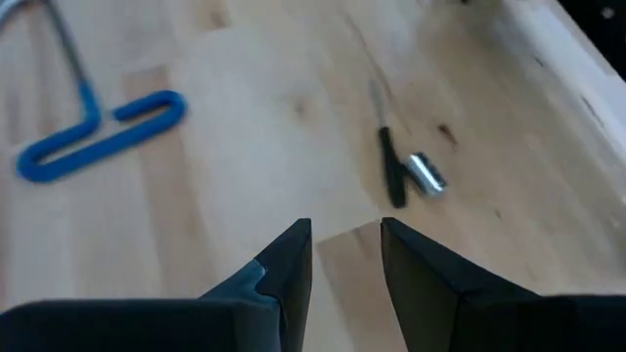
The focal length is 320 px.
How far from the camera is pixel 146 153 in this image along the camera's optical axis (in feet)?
0.671

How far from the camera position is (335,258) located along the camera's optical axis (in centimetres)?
18.7

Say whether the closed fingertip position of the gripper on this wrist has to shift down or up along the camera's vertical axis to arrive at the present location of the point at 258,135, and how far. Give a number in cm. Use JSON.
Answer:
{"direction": "up", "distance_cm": 4.7}

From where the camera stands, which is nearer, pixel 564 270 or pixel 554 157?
pixel 564 270

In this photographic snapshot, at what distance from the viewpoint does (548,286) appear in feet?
0.618

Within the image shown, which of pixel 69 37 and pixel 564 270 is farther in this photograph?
pixel 69 37

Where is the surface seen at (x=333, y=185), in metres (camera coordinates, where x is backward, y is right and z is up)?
(-0.204, 0.009, -0.005)

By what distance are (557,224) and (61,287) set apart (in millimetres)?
299

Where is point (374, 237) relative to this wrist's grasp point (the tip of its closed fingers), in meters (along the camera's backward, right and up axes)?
(-0.084, 0.023, -0.018)

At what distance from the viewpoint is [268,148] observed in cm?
21.1

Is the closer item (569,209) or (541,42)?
(569,209)

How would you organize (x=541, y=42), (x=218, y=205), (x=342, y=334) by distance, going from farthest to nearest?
(x=541, y=42), (x=218, y=205), (x=342, y=334)

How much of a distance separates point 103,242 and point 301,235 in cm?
15.4

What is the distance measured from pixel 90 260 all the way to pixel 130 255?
0.072ft

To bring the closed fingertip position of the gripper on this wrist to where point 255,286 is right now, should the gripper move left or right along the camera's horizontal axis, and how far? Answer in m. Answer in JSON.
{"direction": "left", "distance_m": 0.023}

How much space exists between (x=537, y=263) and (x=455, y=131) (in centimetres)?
9.8

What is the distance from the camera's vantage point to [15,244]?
17.9 cm

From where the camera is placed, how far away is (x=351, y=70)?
0.780 ft

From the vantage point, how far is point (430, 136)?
0.725 feet

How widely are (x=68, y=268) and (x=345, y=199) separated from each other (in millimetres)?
164

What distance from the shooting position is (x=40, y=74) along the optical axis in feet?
0.725

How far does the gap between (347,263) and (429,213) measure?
62 millimetres

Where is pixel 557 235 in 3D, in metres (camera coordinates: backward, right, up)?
(-0.200, 0.152, -0.037)

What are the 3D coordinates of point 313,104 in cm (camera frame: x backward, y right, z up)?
(-22.5, -0.4, 5.2)

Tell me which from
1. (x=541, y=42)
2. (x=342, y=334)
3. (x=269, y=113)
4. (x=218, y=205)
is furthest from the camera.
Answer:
(x=541, y=42)

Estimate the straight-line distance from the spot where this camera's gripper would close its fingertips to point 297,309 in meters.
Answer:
0.038

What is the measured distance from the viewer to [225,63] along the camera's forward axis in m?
0.234
